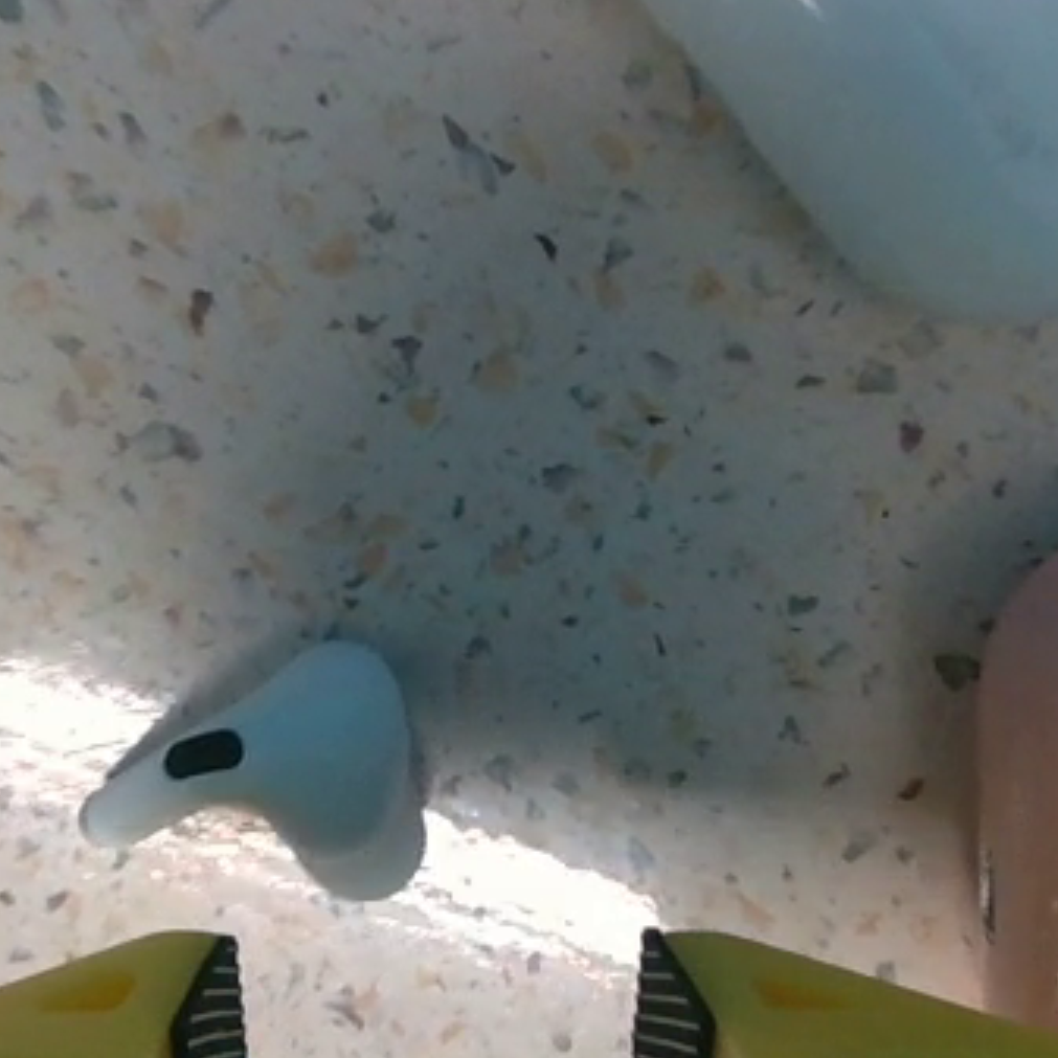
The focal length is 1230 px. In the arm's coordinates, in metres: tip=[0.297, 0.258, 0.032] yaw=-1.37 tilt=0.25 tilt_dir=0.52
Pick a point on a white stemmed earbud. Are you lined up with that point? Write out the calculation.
White stemmed earbud: pixel (312, 751)
Spot straight below the gripper: (454, 859)
Offset right in the image ≈ -0.011 m
Offset up in the image ≈ 0.017 m
Image right, in the arm's axes = (cos(yaw), sin(yaw)) = (cos(-1.37), sin(-1.37)) = (0.199, -0.980)
Image up, in the arm's axes = (-sin(yaw), cos(yaw)) = (0.980, 0.199)
Move = offset right * image right + offset up * image up = -0.011 * (0.199, -0.980) + 0.017 * (0.980, 0.199) = (0.014, 0.014) m
Target = tip + move = (0.297, 0.258) + (0.014, 0.014) = (0.311, 0.272) m
Length of the move = sqrt(0.014^2 + 0.014^2) = 0.01980 m
Lined up (within 0.02 m)? 0.01980 < 0.02, so yes
